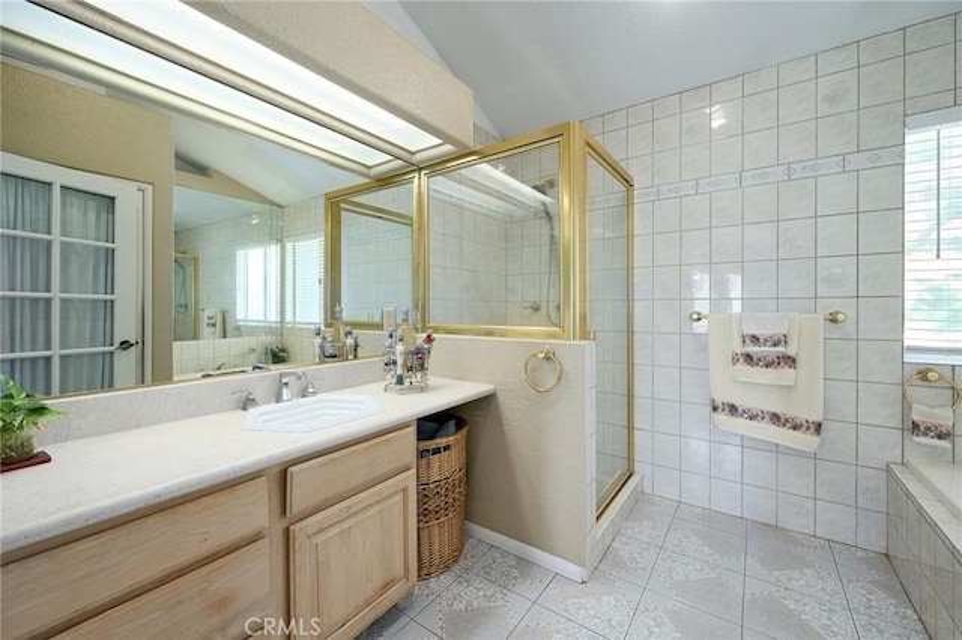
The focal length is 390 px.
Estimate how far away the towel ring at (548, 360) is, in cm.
168.7
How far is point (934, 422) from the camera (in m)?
1.656
